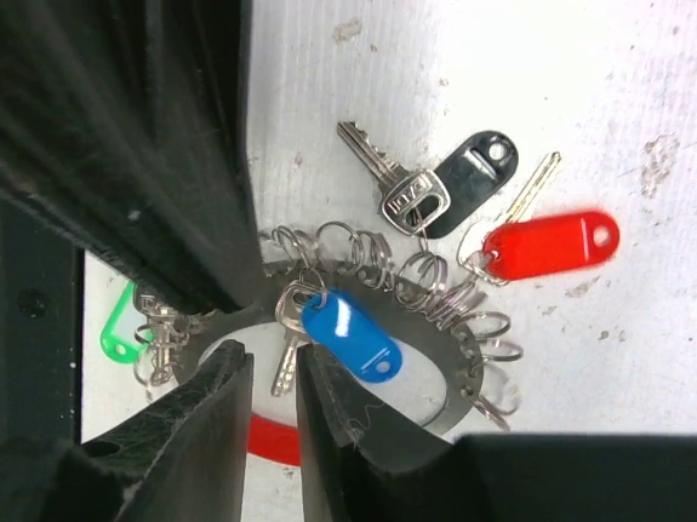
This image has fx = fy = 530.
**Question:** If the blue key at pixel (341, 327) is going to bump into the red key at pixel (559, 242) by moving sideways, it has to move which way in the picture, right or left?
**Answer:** right

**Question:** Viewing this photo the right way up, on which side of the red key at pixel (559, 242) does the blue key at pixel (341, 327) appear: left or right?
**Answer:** left

